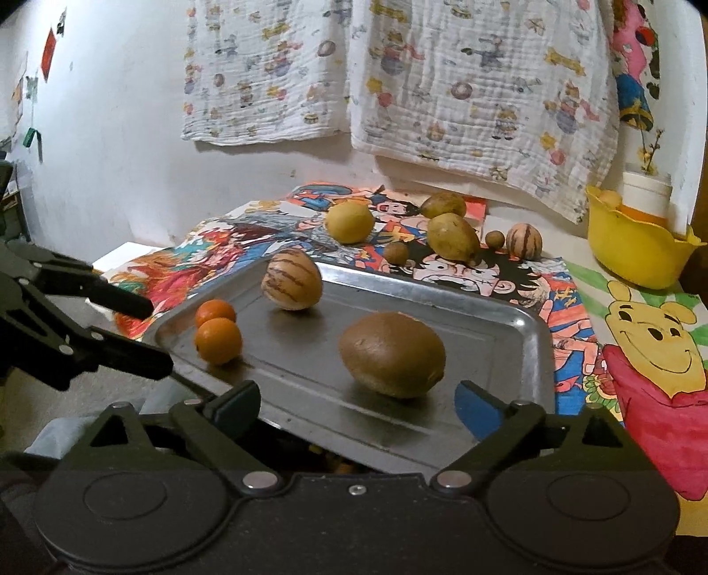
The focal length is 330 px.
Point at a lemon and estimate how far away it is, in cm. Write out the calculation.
Location: (350, 222)
Edge pixels: (327, 232), (372, 214)
Apparent size = √((372 - 327)² + (232 - 214)²) = 48 px
Physical size ≈ 6.1 cm
Depth = focal length · physical size / apparent size = 330 · 6.1 / 48 = 41.9 cm
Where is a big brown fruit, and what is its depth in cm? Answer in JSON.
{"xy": [393, 353], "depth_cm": 17.7}
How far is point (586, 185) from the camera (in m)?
0.425
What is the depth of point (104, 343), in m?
0.124
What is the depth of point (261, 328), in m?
0.269
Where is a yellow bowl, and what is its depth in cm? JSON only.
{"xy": [636, 253], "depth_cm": 31.2}
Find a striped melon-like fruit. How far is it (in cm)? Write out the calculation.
Location: (291, 280)
Edge pixels: (271, 260), (315, 304)
Apparent size = √((315 - 271)² + (304 - 260)²) = 62 px
Physical size ≈ 5.4 cm
Depth = focal length · physical size / apparent size = 330 · 5.4 / 62 = 28.7 cm
